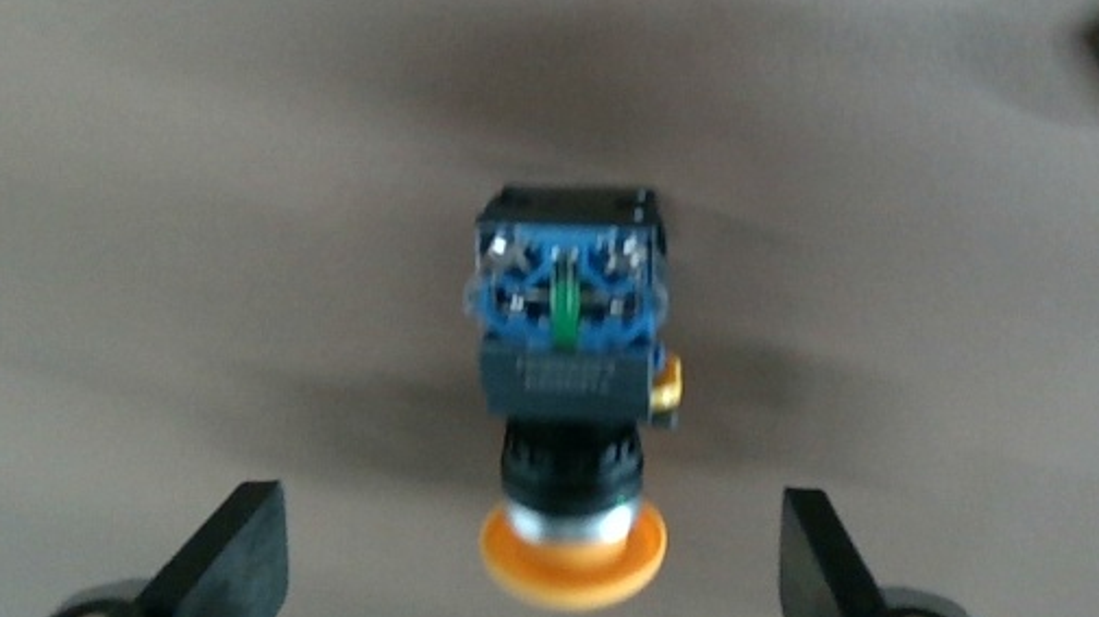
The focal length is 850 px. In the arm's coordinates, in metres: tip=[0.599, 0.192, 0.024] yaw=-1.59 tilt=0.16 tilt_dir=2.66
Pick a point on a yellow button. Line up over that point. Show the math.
Yellow button: pixel (572, 395)
Where the gripper would land: (542, 500)
Gap right in the image ≈ 0.007 m
Gap up in the image ≈ 0.022 m
Image right, in the arm's axes = (cos(yaw), sin(yaw)) = (cos(-1.59), sin(-1.59)) = (-0.019, -1.000)
Image up, in the arm's axes = (-sin(yaw), cos(yaw)) = (1.000, -0.019)
Move = gap right × image right + gap up × image up = 0.007 × (-0.019, -1.000) + 0.022 × (1.000, -0.019) = (0.022, -0.007) m
New position = tip + move = (0.599, 0.192) + (0.022, -0.007) = (0.621, 0.185) m
Length of the move = √(0.022² + (-0.007)²) = 0.023 m
Lined up before moving (within 0.02 m)? 0.023 ≥ 0.02, so no
